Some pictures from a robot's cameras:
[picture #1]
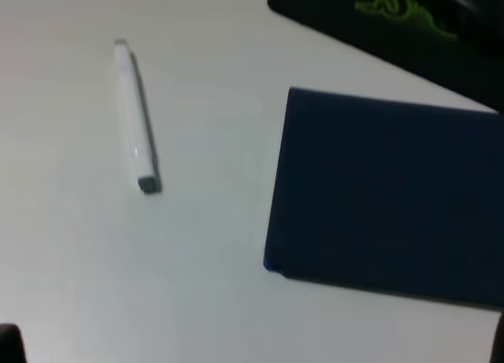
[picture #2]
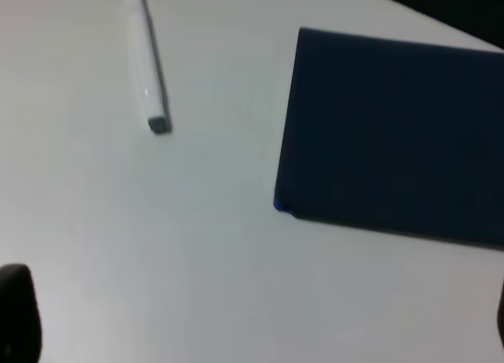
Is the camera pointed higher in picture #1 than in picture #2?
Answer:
yes
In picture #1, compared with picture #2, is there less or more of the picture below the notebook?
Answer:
less
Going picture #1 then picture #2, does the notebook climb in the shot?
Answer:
yes
